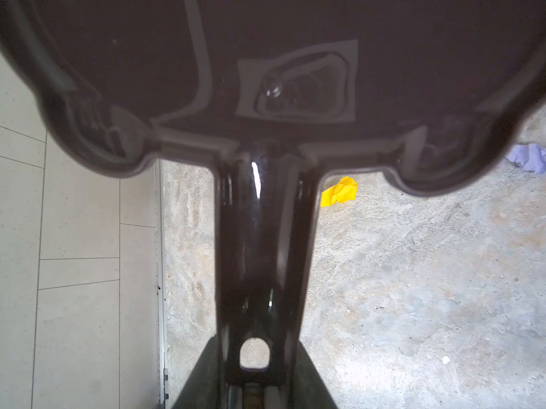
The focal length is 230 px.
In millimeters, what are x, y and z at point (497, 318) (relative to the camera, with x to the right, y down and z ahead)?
(257, 124, 285)

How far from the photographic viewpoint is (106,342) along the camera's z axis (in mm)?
338

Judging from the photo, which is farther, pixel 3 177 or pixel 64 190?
pixel 64 190

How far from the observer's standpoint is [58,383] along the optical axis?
26.8 centimetres

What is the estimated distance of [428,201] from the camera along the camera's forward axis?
32.4cm

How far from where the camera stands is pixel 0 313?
0.229 metres

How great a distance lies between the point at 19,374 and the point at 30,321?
5.6 centimetres

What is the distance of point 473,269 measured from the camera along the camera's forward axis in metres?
0.299

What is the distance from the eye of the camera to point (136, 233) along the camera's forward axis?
43.1 cm

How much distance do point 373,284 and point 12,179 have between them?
49.4 centimetres

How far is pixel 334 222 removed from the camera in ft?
1.140

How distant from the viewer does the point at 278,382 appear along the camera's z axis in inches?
2.72

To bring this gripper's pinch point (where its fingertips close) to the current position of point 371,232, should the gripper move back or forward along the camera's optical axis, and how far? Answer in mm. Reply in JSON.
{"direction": "forward", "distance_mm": 243}

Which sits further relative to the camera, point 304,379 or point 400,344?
point 400,344

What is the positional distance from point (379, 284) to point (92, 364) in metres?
0.441

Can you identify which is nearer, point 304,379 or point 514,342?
point 304,379

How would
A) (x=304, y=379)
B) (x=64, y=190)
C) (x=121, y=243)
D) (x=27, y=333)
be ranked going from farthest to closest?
(x=121, y=243), (x=64, y=190), (x=27, y=333), (x=304, y=379)

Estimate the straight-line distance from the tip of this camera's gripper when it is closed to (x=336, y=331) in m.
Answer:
0.274

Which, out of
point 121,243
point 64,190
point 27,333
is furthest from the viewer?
point 121,243

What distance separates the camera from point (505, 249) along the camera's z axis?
0.972 ft

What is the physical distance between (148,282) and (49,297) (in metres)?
0.171

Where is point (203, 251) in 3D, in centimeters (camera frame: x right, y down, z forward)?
(-12.6, 8.0, 39.2)

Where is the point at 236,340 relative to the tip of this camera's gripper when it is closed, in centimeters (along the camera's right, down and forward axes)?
(-0.1, -1.6, -2.2)

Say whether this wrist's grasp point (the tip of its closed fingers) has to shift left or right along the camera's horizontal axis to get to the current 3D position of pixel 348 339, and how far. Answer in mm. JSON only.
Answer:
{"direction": "right", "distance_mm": 112}

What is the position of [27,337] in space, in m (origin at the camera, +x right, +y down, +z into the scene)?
(-0.310, 0.156, 0.247)

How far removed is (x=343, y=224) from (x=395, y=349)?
0.531 ft

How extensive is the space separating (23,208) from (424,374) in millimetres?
551
